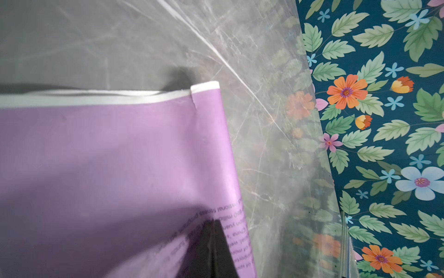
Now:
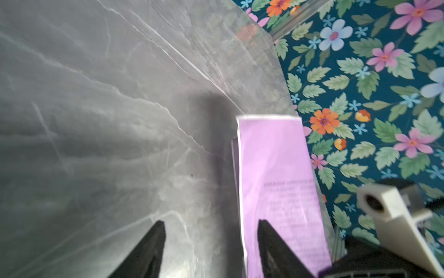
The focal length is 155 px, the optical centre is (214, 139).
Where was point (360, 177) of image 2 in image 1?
[382, 162]
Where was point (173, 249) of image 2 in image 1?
out of view
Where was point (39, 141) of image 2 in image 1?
out of view
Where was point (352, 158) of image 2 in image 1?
[375, 139]
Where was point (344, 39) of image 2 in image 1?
out of view
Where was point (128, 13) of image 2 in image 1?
out of view
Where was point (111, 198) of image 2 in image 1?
out of view
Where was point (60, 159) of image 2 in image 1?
out of view
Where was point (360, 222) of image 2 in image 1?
[370, 208]
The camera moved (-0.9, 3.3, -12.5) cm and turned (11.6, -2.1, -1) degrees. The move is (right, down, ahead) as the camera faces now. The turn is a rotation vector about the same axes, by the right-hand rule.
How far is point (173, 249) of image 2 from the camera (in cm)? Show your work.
Match in image 1: out of view, so can't triangulate
Depth by eye ~ 14.7 cm
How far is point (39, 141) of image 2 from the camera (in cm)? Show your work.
Match in image 1: out of view, so can't triangulate
Depth by eye ~ 10.5 cm
